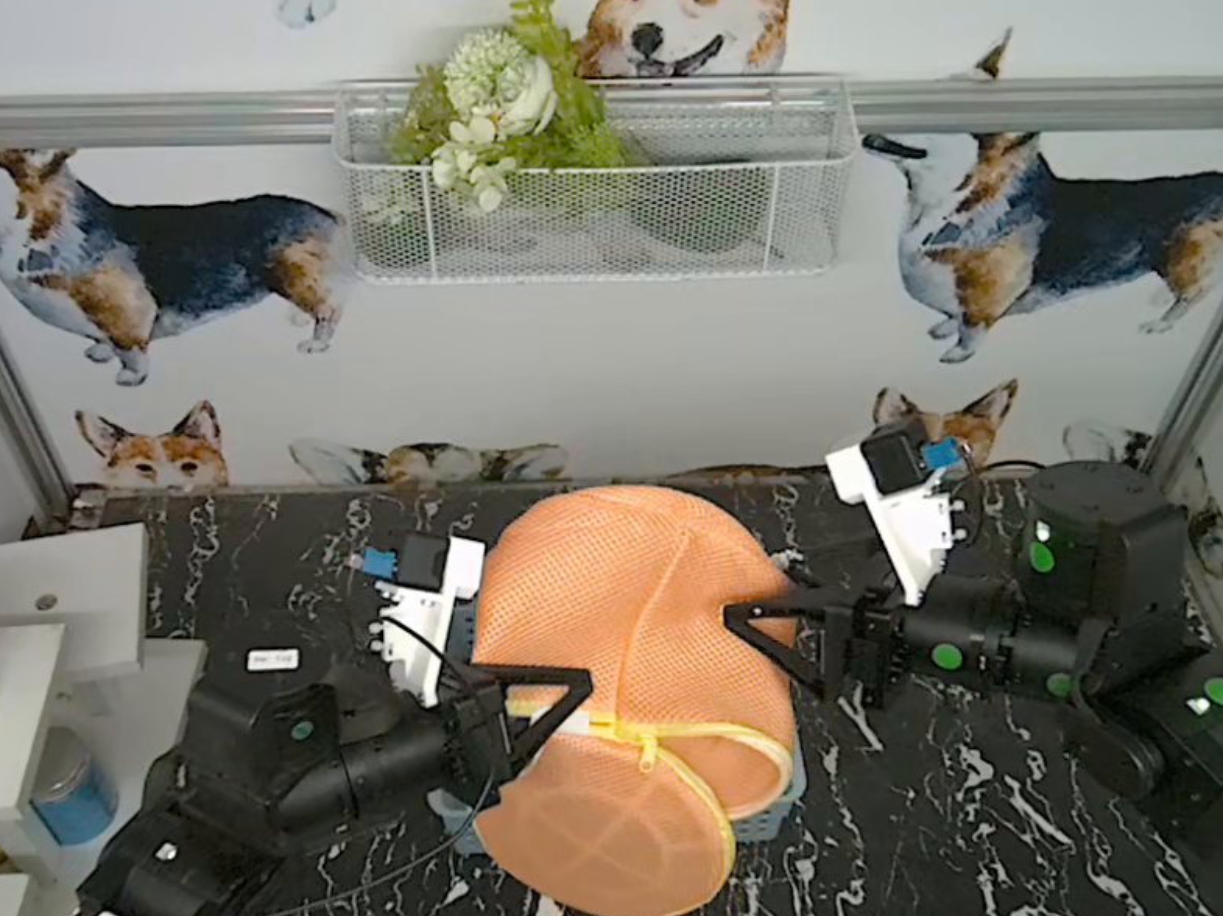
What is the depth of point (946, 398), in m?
1.211
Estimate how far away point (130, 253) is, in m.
1.055
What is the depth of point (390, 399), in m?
1.215
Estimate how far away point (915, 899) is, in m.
0.941
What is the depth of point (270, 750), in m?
0.534
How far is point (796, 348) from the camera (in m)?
1.150
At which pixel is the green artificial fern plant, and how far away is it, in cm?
(502, 97), 80.3 cm
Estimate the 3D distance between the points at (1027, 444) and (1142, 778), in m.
0.824
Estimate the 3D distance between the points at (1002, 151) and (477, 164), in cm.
48.4
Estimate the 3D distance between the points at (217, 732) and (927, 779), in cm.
69.1
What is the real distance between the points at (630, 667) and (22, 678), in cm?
43.3
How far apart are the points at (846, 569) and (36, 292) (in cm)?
82.0
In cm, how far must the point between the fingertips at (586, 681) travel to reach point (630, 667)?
2.7
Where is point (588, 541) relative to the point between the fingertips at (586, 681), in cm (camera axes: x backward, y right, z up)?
3.3, 0.0, 8.0
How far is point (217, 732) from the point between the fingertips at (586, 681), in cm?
23.0
